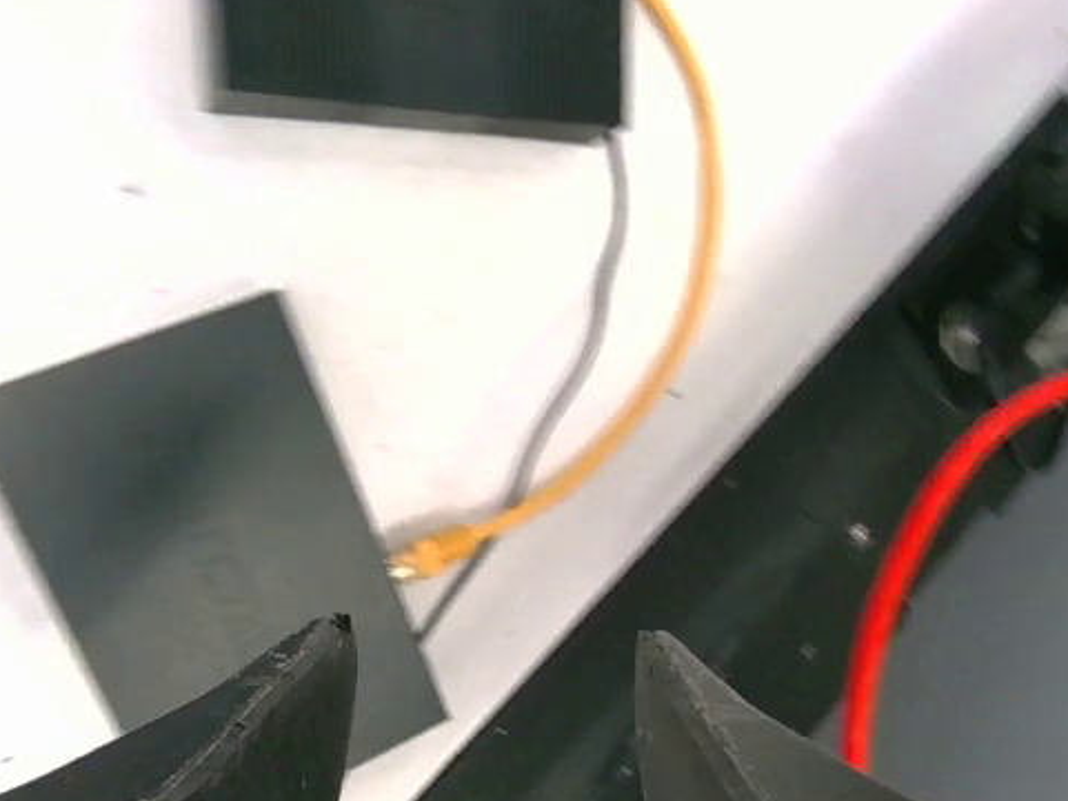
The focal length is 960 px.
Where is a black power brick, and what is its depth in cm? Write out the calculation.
Pixel: (498, 63)
Edges: (212, 66), (622, 66)
Apparent size = 622 - 212 = 410 px
True size ≈ 13.6 cm
Distance from the camera = focal length · true size / apparent size = 960 · 13.6 / 410 = 31.8 cm
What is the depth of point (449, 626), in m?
0.37
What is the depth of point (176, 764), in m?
0.09
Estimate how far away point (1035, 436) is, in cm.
47.2
